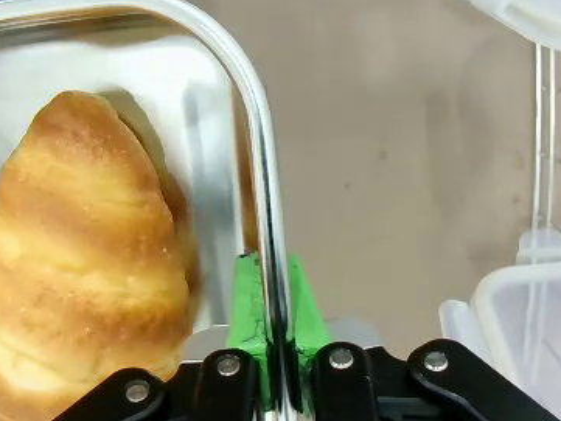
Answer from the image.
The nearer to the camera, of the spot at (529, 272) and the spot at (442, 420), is the spot at (442, 420).
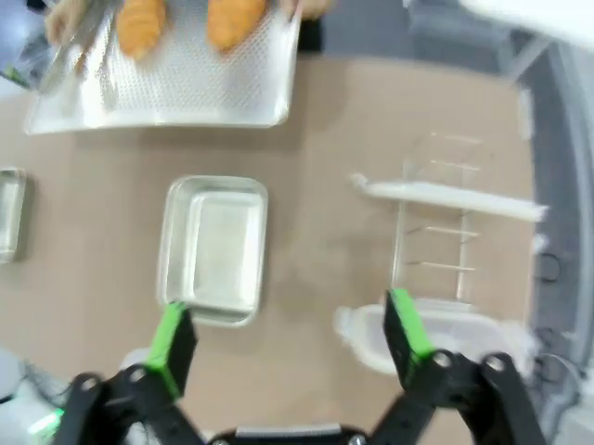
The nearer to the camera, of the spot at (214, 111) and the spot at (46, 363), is the spot at (214, 111).
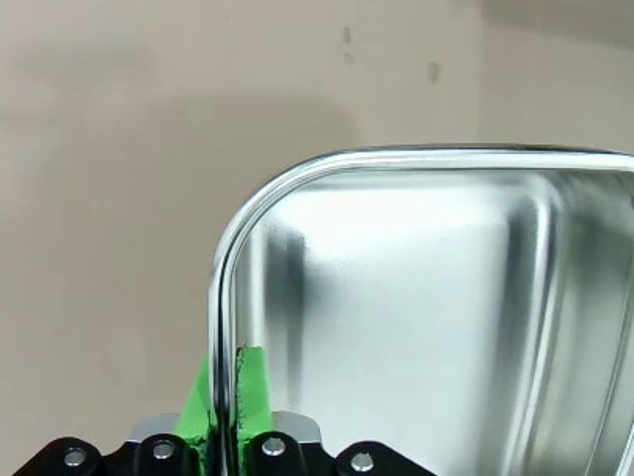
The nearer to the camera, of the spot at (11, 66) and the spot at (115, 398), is the spot at (11, 66).
